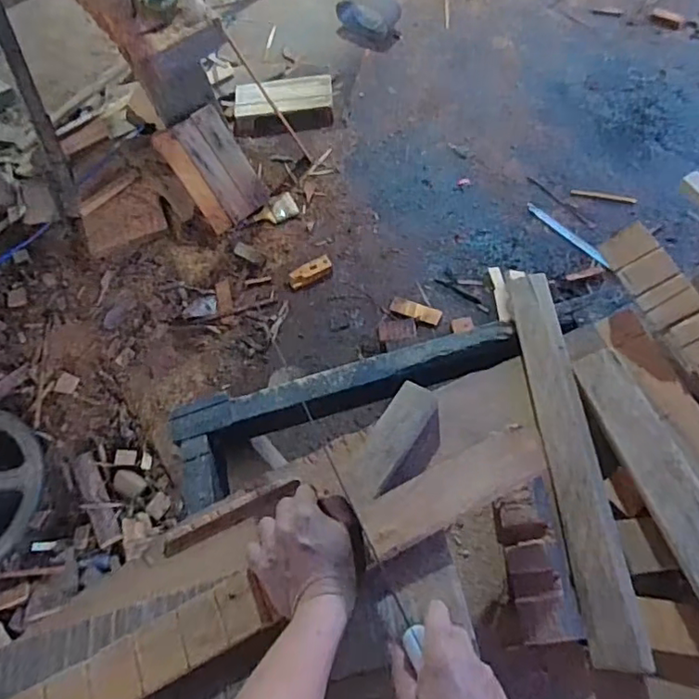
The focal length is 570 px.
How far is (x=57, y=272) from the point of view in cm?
164.6

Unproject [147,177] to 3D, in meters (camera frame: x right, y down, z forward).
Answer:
(-0.598, -0.519, 1.639)

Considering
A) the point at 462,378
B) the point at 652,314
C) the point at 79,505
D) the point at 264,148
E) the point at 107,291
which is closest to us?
the point at 652,314

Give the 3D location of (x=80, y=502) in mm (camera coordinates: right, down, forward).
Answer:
(-631, 338, 1430)

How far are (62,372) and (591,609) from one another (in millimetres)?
1370

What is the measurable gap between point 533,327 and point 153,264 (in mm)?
1228

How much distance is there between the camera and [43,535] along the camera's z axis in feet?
4.632

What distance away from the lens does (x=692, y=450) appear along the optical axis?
0.615 m

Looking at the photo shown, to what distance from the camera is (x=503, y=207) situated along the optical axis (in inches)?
64.27

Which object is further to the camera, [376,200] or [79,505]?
[376,200]

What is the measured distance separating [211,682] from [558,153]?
1.624 m

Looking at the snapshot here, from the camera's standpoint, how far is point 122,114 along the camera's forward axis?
1.745m

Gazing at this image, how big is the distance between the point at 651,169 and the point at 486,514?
4.622 feet

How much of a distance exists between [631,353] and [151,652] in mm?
577

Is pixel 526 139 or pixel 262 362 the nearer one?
pixel 262 362

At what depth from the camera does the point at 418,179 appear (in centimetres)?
170.4

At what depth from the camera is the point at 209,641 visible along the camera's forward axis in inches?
21.79

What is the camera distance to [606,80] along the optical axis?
1.778 metres

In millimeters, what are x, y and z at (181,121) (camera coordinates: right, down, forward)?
(-469, -640, 1513)

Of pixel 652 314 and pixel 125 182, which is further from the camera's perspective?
pixel 125 182

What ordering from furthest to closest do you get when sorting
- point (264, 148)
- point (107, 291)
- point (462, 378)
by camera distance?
point (264, 148), point (107, 291), point (462, 378)

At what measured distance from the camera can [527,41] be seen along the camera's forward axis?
1.894 meters

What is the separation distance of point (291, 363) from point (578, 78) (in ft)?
4.407
